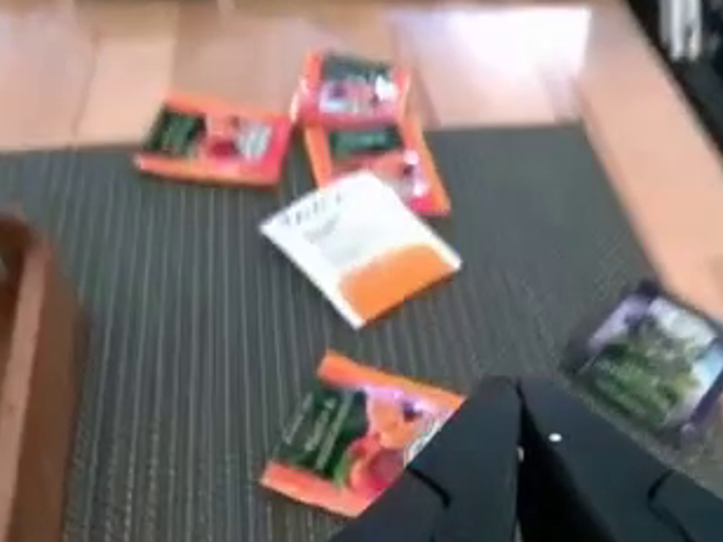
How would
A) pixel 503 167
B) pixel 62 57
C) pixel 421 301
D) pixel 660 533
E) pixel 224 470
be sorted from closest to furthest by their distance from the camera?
pixel 660 533
pixel 224 470
pixel 421 301
pixel 503 167
pixel 62 57

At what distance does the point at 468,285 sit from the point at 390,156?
98mm

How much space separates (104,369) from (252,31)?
0.898ft

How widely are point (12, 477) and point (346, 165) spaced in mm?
232

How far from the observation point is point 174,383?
33.0 centimetres

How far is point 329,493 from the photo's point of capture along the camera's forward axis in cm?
29.3

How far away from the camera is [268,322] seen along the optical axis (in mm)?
352

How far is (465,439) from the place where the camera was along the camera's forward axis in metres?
0.08

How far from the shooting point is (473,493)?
0.223 ft

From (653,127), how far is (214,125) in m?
0.27

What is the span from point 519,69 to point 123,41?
25.7 cm

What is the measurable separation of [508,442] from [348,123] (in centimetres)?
38.1

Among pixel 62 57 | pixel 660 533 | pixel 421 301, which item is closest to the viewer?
pixel 660 533

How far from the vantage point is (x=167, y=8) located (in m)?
0.53

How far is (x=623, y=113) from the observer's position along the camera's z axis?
18.46 inches

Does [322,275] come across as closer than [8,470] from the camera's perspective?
No

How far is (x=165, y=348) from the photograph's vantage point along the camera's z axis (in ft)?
1.12

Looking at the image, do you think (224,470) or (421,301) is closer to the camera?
(224,470)

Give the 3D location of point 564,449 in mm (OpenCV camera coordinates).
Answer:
(22, 19, 79)

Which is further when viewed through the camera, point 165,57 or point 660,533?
point 165,57

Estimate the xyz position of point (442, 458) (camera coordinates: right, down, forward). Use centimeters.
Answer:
(0.8, 1.9, 7.6)

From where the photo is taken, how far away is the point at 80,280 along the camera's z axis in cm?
36.8

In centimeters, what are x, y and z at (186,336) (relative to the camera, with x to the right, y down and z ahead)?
(-7.6, 2.9, 34.7)
